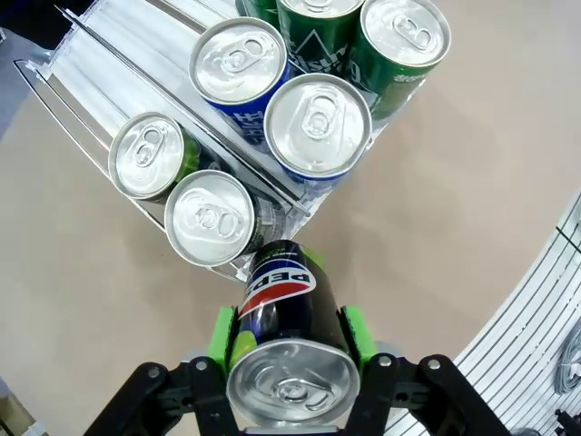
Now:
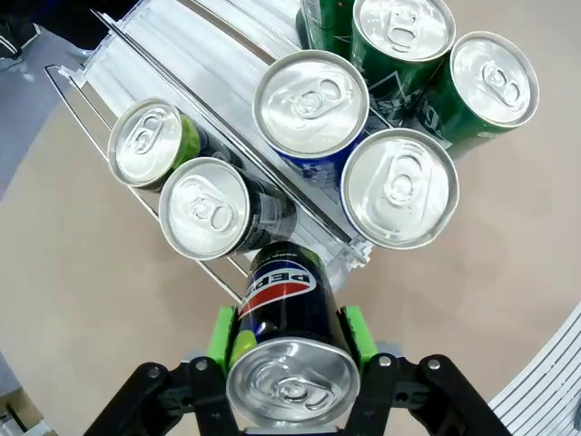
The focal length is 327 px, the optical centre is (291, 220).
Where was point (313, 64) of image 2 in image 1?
[239, 29]
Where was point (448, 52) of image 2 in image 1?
[360, 7]
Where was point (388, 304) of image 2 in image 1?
[339, 260]
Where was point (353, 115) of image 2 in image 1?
[274, 65]
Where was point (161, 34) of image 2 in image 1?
[119, 25]
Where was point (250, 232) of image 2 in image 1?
moved
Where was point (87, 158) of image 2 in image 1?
[54, 145]
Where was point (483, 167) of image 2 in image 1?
[424, 126]
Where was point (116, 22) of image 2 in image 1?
[78, 16]
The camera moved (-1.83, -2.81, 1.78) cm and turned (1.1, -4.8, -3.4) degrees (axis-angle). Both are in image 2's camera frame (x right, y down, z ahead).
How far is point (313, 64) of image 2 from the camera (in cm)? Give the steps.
In image 1: (239, 29)
Lens distortion: too large to triangulate
Depth by eye: about 13.7 cm
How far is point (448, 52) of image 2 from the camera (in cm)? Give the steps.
In image 1: (360, 7)
Lens distortion: too large to triangulate
Depth by eye: about 13.0 cm
